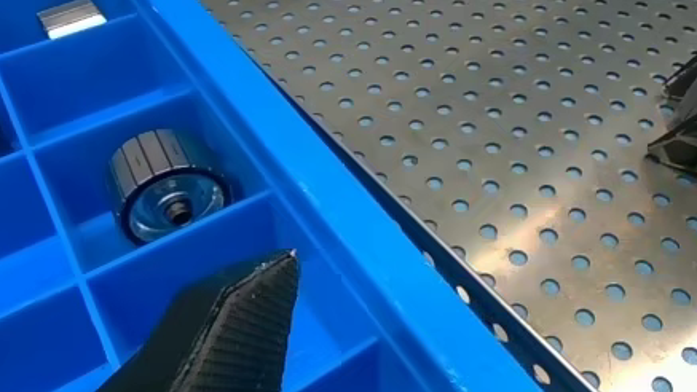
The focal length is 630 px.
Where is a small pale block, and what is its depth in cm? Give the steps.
Location: (70, 16)
Edge pixels: (43, 27), (97, 9)
Size in pixels = sqrt((97 - 43)^2 + (27 - 9)^2) = 57 px
True size ≈ 2.0 cm
Depth = focal length * true size / size in pixels = 630 * 2.0 / 57 = 22.1 cm
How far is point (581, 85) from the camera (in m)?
0.283
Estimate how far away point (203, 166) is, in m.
0.188
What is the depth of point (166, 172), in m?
0.181
